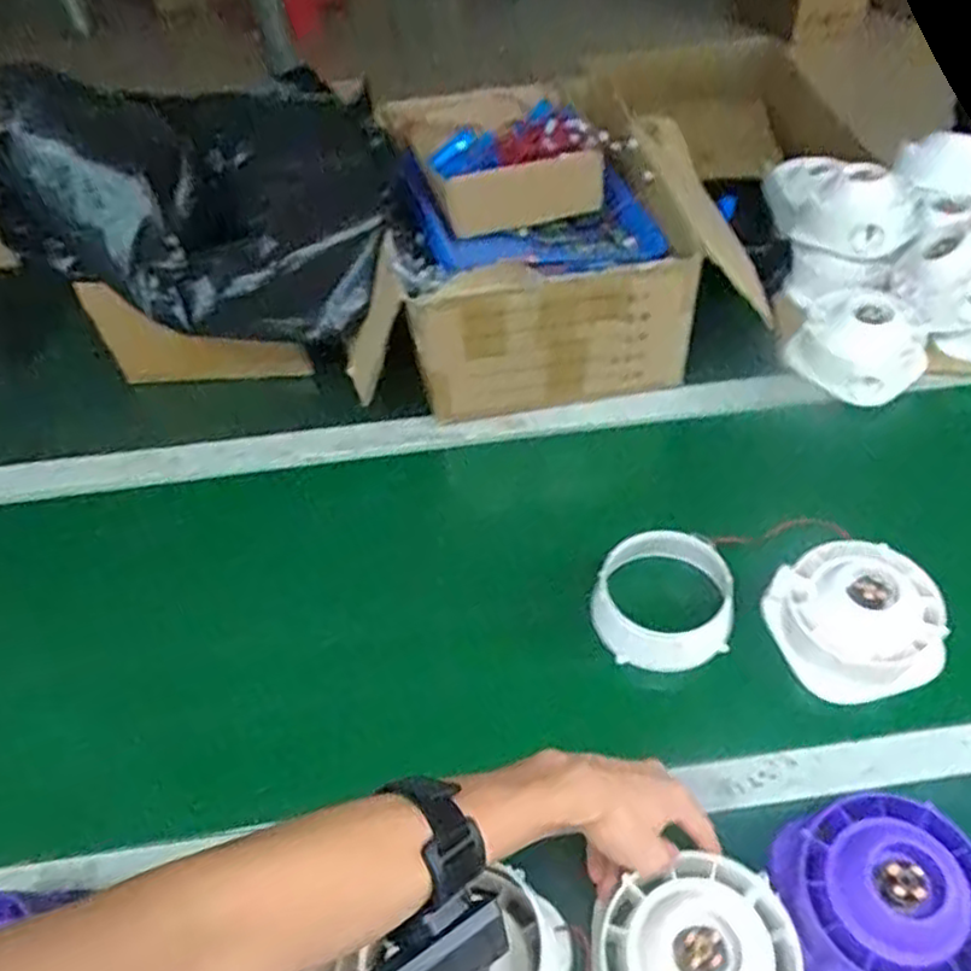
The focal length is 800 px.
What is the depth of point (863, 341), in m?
0.86
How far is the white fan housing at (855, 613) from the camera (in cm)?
70.7
